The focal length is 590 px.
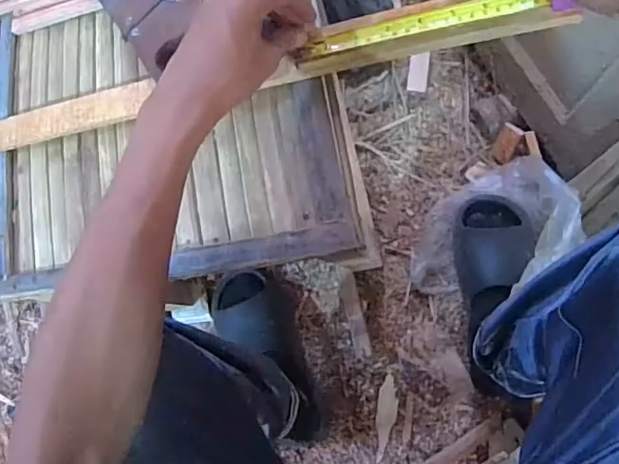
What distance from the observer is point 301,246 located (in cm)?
43.8

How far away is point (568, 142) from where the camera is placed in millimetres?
682

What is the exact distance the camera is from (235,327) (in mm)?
765

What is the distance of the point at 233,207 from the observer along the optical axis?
464mm

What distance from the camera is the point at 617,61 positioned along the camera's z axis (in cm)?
56.1

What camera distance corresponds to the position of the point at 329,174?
0.45m

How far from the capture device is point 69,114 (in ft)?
1.62

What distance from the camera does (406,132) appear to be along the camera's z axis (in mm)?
807
